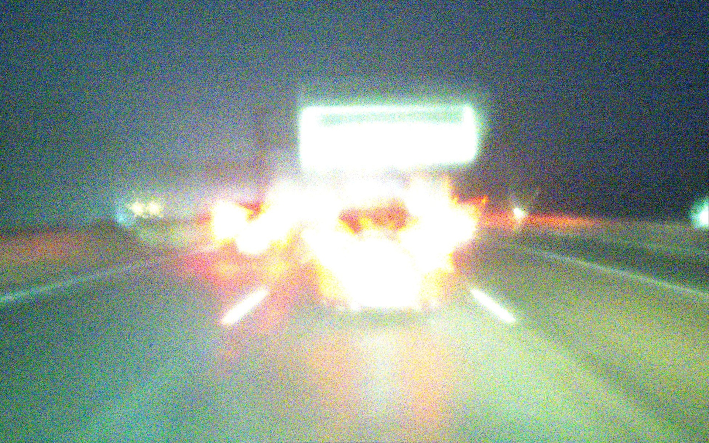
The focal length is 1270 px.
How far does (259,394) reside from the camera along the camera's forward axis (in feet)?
33.4

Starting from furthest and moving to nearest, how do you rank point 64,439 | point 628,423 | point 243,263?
point 243,263 > point 628,423 > point 64,439

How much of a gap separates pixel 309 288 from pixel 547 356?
3410mm

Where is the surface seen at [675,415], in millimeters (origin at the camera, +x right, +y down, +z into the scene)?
(2372, 1449, 9276)

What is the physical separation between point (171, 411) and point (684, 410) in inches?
151

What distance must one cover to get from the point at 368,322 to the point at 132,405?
19.2 ft

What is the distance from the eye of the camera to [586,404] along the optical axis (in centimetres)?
977

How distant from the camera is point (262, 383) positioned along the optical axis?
10900 millimetres

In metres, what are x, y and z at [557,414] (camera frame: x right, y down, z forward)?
(1.52, 1.45, 9.37)

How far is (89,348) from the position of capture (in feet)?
43.9

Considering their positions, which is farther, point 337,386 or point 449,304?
point 449,304

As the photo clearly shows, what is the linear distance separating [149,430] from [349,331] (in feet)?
21.3

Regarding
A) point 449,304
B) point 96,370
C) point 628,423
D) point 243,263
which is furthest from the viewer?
point 243,263

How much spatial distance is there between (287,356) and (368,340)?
2097 mm

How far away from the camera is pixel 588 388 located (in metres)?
10.6

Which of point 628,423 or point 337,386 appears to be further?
point 337,386

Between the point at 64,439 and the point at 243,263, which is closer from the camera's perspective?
the point at 64,439

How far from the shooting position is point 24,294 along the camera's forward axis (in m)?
20.9

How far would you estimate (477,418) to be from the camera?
8.99 meters

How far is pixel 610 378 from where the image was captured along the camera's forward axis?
11.2 metres

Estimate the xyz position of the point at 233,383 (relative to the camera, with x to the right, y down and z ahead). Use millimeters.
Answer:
(-1016, 1419, 10877)

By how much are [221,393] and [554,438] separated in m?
3.07

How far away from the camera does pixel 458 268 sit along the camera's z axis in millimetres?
15059
